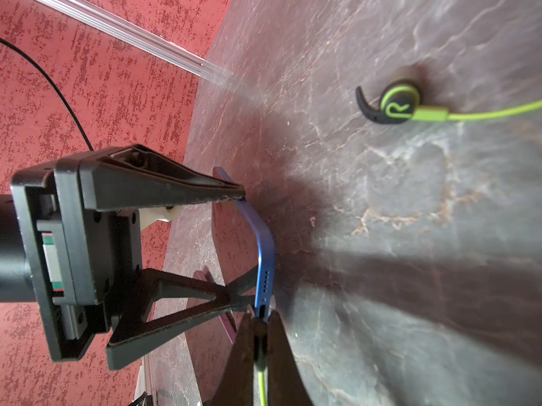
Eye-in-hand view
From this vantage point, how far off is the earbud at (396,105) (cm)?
~8.5 centimeters
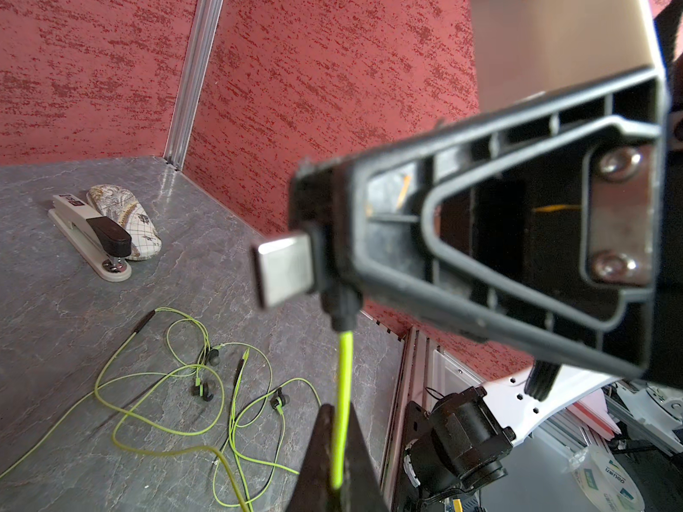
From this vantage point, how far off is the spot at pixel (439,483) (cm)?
~34.2 centimeters
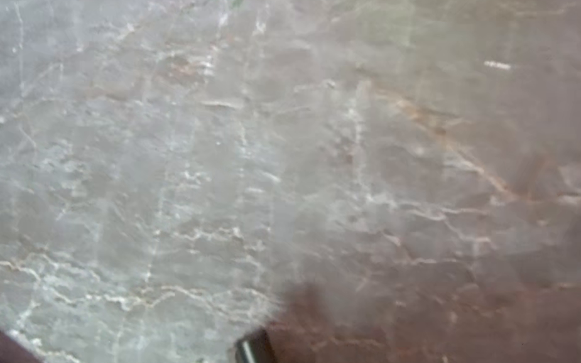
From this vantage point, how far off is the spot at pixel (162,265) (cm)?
~11.5 centimeters
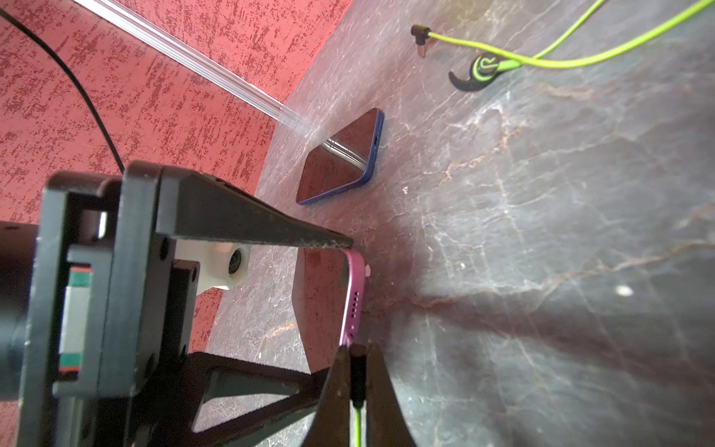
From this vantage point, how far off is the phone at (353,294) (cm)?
~11.2 centimeters
